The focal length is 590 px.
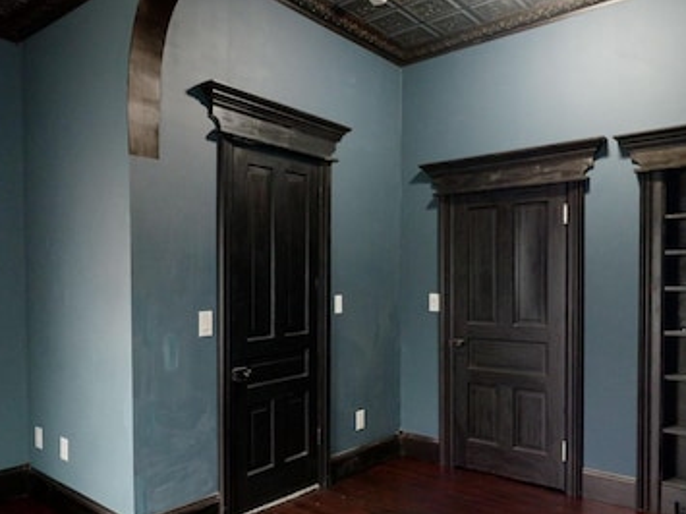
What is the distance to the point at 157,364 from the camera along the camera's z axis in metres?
2.96

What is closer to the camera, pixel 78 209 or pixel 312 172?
pixel 78 209

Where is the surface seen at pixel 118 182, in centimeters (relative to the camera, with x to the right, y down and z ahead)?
(-115, -38, 293)

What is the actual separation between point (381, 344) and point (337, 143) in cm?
154

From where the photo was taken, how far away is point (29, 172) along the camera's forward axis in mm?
3533

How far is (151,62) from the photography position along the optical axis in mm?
2967

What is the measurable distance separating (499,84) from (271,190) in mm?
1862

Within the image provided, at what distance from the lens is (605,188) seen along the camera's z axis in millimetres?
3948

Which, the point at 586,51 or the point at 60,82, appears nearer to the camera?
the point at 60,82

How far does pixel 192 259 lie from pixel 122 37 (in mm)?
1186

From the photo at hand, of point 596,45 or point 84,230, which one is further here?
point 596,45

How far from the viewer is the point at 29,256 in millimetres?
3539

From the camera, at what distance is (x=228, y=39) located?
339 centimetres

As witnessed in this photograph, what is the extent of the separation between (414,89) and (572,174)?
1408mm

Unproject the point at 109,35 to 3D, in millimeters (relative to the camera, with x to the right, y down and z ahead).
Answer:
(-1230, -1159, 3029)

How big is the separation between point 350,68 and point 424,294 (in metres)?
1.76

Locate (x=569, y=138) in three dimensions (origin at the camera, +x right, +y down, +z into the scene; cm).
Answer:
(145, -77, 406)

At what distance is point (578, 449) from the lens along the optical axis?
395 centimetres

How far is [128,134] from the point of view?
2.88 metres

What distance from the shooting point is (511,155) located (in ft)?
13.7

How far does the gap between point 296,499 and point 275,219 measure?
5.81ft
